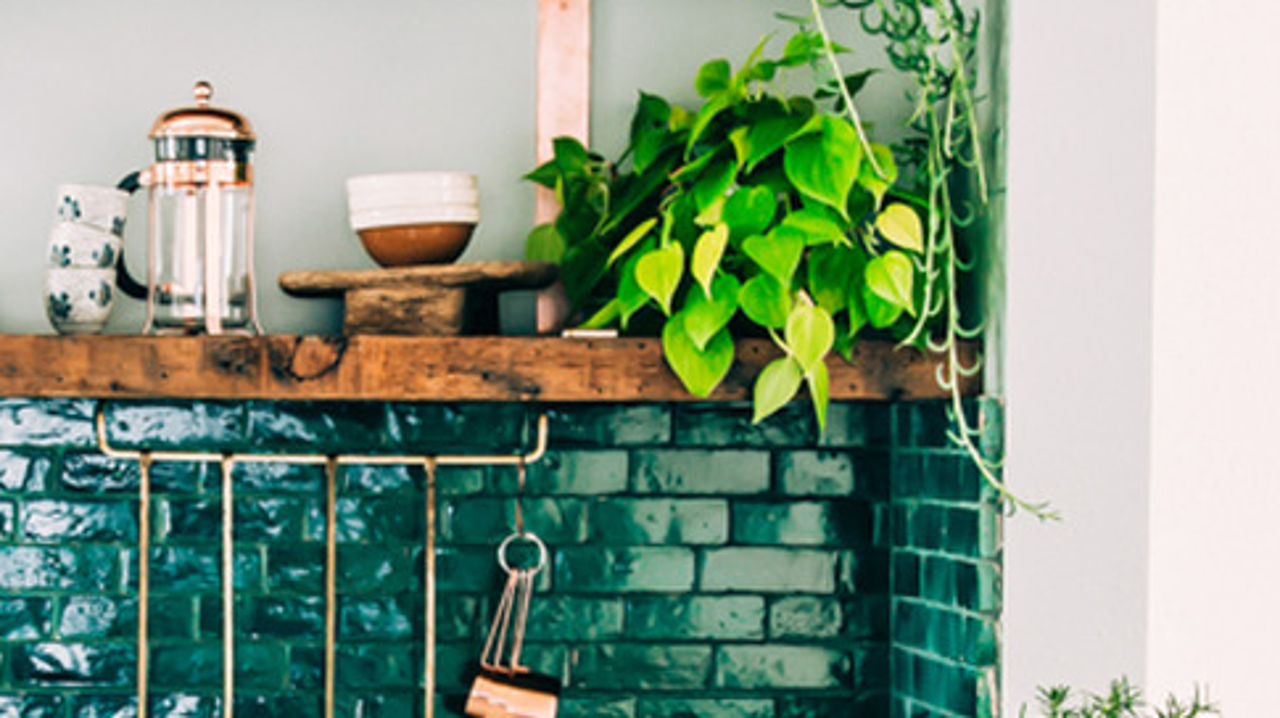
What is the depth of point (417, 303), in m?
2.58
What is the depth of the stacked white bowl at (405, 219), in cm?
263.1
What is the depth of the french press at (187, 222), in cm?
264.1
